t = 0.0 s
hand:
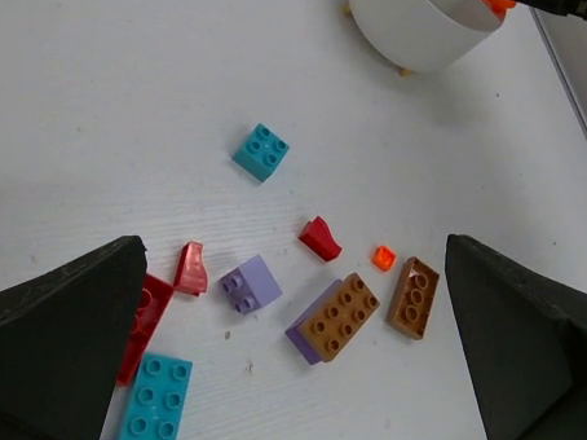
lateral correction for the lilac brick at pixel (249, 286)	Left.
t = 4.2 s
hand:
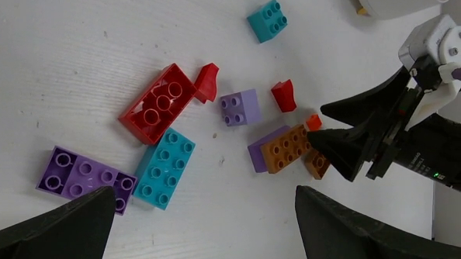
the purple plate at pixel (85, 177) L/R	Left.
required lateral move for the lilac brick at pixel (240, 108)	Right.
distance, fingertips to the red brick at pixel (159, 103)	12.8cm.
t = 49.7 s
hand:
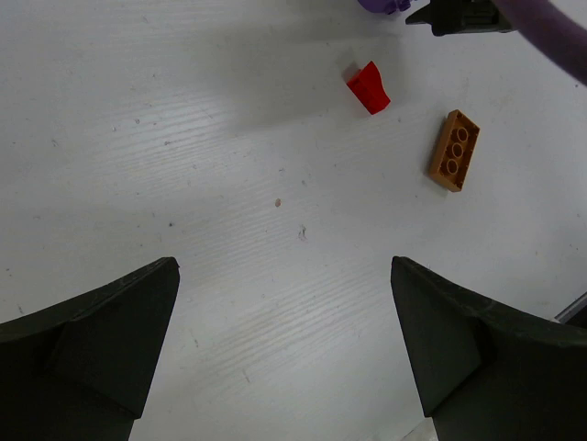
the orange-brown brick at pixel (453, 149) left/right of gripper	Right.
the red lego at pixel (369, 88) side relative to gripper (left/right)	Right.
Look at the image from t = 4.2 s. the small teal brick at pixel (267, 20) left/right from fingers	Right 6.2cm.
